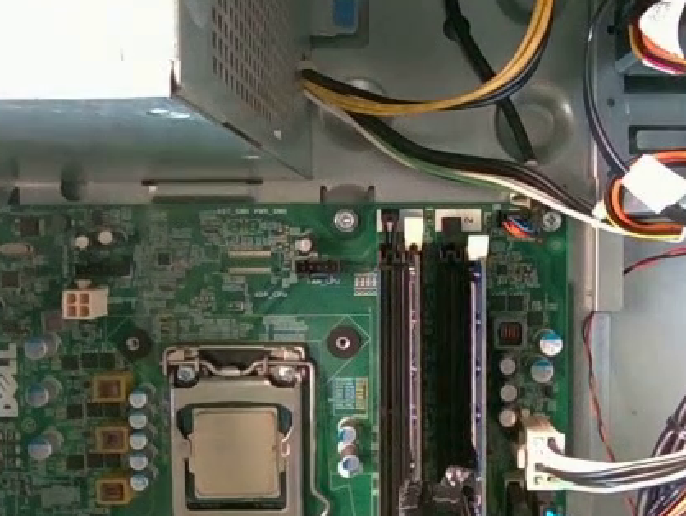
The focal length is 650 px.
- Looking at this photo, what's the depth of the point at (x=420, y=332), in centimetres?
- approx. 22.7 cm
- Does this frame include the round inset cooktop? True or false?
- false
